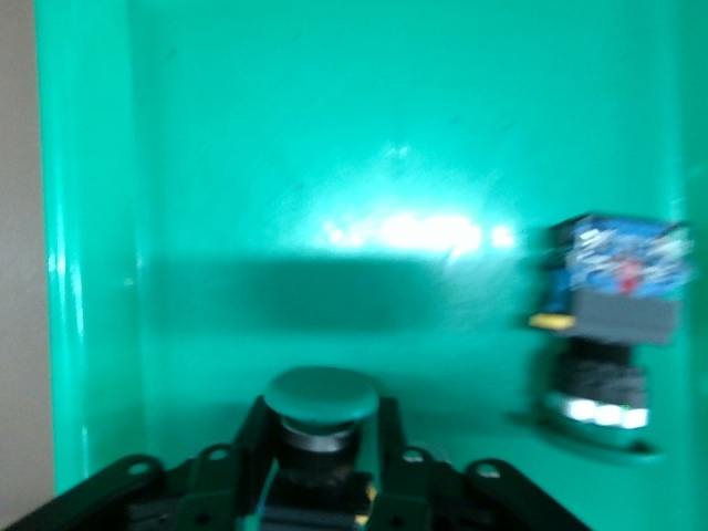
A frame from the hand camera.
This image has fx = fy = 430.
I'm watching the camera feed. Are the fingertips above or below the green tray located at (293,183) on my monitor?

Below.

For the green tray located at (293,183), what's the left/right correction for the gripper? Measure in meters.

Left by 0.014 meters.

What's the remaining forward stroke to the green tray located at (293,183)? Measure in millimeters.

17 millimeters.

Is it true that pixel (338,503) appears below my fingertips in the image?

Yes.

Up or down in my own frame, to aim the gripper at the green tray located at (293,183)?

Up.

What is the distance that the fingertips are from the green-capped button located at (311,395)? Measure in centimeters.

3.1 centimeters.

